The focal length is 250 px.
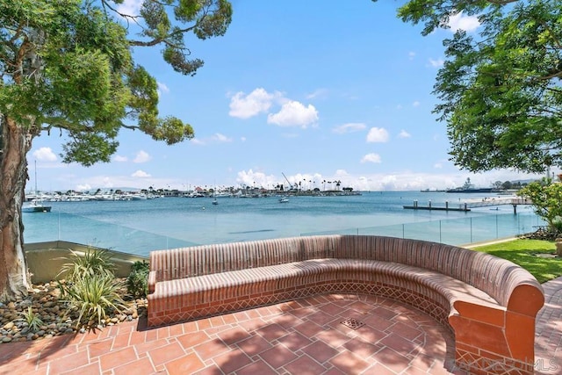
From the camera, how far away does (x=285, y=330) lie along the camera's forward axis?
10.8ft

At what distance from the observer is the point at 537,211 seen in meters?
11.0

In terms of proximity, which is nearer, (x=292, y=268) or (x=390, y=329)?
(x=390, y=329)

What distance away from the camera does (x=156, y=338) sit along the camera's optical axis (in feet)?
10.4

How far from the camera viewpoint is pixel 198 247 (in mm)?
4320

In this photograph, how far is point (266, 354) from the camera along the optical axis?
2811 mm

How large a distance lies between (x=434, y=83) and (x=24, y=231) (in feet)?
28.6

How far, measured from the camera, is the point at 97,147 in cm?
471

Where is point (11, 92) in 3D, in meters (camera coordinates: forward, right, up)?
(2.49, -2.65, 0.93)

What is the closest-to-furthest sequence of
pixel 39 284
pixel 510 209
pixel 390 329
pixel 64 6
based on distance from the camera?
pixel 64 6 < pixel 390 329 < pixel 39 284 < pixel 510 209

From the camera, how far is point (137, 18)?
5137 mm

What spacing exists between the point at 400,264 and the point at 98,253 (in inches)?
224

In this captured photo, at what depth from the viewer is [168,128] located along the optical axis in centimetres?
531

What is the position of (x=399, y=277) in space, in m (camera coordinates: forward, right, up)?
(4.07, 1.91, -1.46)

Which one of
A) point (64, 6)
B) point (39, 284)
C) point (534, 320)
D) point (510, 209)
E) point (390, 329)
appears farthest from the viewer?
point (510, 209)

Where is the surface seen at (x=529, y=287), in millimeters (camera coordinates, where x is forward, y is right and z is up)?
(2211, 2178, -876)

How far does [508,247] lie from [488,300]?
25.6 ft

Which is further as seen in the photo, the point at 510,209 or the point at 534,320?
the point at 510,209

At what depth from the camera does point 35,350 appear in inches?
116

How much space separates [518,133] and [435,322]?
15.5ft

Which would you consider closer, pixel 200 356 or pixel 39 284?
pixel 200 356

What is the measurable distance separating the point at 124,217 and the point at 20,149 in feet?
142

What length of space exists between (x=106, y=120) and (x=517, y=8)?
689cm
